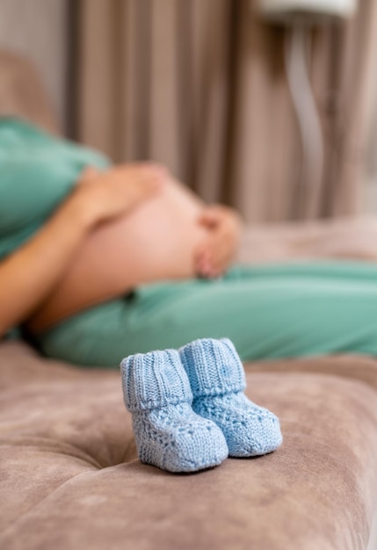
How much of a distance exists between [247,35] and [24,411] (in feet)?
6.57

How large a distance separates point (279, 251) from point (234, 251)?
17 cm

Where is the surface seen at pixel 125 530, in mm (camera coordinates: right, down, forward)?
(-41, 165, 465)

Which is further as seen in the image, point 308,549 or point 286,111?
point 286,111

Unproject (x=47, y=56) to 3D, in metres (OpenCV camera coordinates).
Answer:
(-0.48, -0.75, 2.46)

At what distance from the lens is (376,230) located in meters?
1.59

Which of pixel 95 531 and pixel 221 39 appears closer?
pixel 95 531

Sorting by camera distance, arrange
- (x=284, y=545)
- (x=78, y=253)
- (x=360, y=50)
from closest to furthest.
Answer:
(x=284, y=545), (x=78, y=253), (x=360, y=50)

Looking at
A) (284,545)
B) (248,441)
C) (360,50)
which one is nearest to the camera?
(284,545)

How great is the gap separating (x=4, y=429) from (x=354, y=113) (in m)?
2.06

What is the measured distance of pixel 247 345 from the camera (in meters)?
1.06

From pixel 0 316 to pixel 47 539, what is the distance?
705mm

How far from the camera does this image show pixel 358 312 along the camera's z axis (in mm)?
1053

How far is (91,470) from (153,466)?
0.22 ft

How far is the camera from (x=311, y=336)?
3.43 ft

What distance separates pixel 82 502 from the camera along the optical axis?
0.52m

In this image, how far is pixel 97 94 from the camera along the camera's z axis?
2572 millimetres

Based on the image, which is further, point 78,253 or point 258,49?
point 258,49

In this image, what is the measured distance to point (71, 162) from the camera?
1.36 metres

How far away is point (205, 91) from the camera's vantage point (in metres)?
2.61

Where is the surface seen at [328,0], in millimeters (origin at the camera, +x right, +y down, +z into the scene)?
(431, -847, 2219)

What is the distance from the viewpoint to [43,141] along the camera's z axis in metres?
1.49

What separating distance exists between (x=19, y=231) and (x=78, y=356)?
0.23 meters
